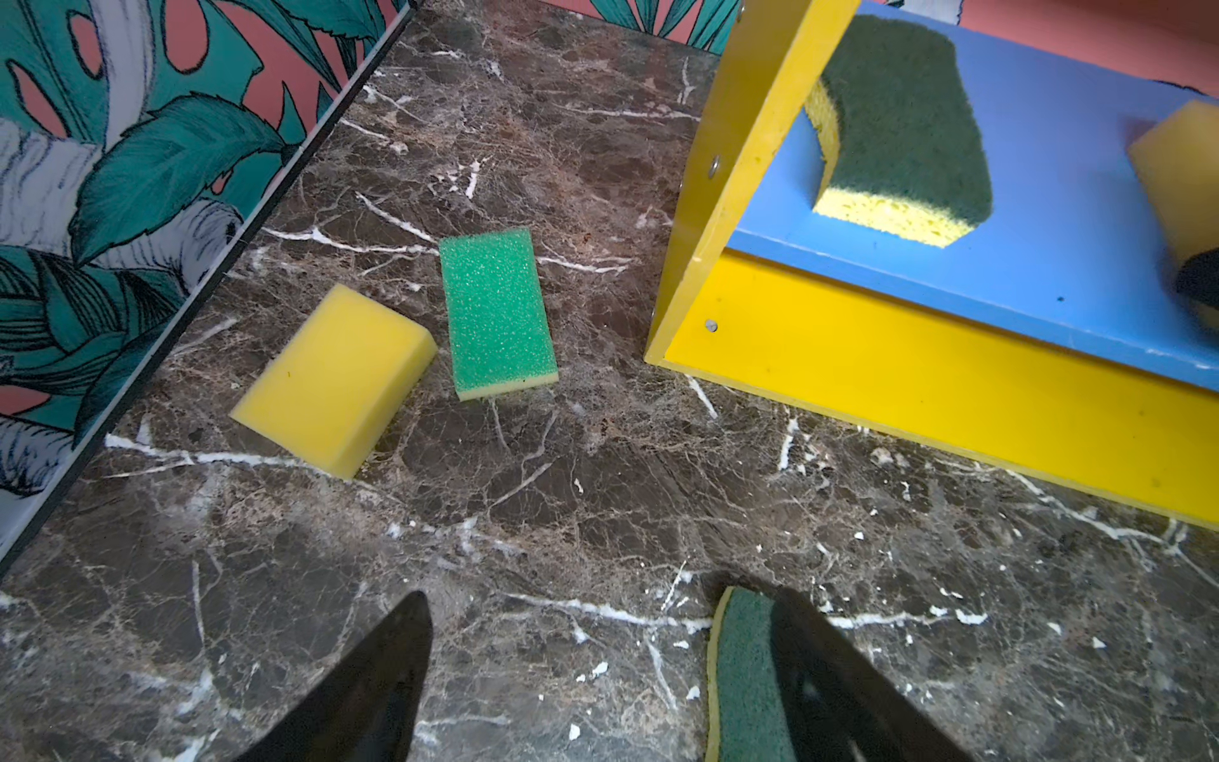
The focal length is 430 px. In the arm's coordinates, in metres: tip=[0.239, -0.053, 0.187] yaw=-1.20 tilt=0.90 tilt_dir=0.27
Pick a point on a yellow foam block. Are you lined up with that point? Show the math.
Yellow foam block: at (324, 401)
Spot straight below the gripper: (555, 592)
Error right in the image ≈ -0.143 m
Error up in the image ≈ 0.099 m
Image right, in the arm's axes = (cos(yaw), sin(yaw)) = (cos(-1.20), sin(-1.20)) = (0.362, -0.932)
Image up, in the arm's axes = (-sin(yaw), cos(yaw)) = (0.932, 0.362)
Move = error right * image right + error up * image up = -0.143 * (0.362, -0.932) + 0.099 * (0.932, 0.362) = (0.041, 0.169) m
Goal = tip + move = (0.239, -0.053) + (0.041, 0.169) = (0.280, 0.116) m
Distance to move = sqrt(0.041^2 + 0.169^2) = 0.174 m
Lined up (within 0.02 m)? 0.174 >= 0.02, so no
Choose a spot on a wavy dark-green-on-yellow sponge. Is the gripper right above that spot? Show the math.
Wavy dark-green-on-yellow sponge: at (891, 112)
Spot straight below the gripper: (555, 592)
Error right in the image ≈ 0.137 m
Error up in the image ≈ 0.185 m
Image right, in the arm's axes = (cos(yaw), sin(yaw)) = (cos(-1.20), sin(-1.20)) = (0.362, -0.932)
Image up, in the arm's axes = (-sin(yaw), cos(yaw)) = (0.932, 0.362)
Move = error right * image right + error up * image up = 0.137 * (0.362, -0.932) + 0.185 * (0.932, 0.362) = (0.222, -0.061) m
Goal = tip + move = (0.239, -0.053) + (0.222, -0.061) = (0.461, -0.114) m
Distance to move = sqrt(0.222^2 + (-0.061)^2) = 0.230 m
Lined up (within 0.02 m)? 0.230 >= 0.02, so no
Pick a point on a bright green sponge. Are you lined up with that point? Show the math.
Bright green sponge: at (501, 345)
Spot straight below the gripper: (555, 592)
Error right in the image ≈ -0.042 m
Error up in the image ≈ 0.144 m
Image right, in the arm's axes = (cos(yaw), sin(yaw)) = (cos(-1.20), sin(-1.20)) = (0.362, -0.932)
Image up, in the arm's axes = (-sin(yaw), cos(yaw)) = (0.932, 0.362)
Move = error right * image right + error up * image up = -0.042 * (0.362, -0.932) + 0.144 * (0.932, 0.362) = (0.119, 0.091) m
Goal = tip + move = (0.239, -0.053) + (0.119, 0.091) = (0.358, 0.038) m
Distance to move = sqrt(0.119^2 + 0.091^2) = 0.150 m
Lined up (within 0.02 m)? 0.150 >= 0.02, so no
